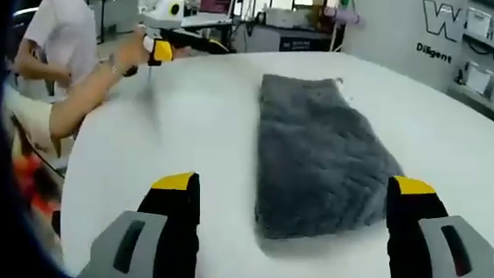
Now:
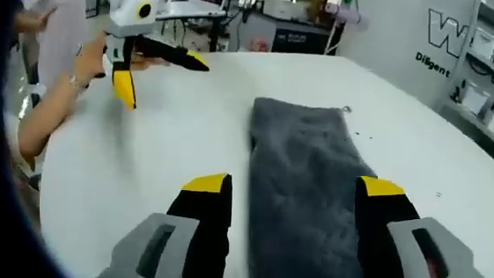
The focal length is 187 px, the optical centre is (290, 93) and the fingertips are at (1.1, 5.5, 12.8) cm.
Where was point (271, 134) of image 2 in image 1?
[276, 95]
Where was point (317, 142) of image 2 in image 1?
[316, 103]
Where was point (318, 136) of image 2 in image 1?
[314, 97]
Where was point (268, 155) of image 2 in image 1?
[274, 113]
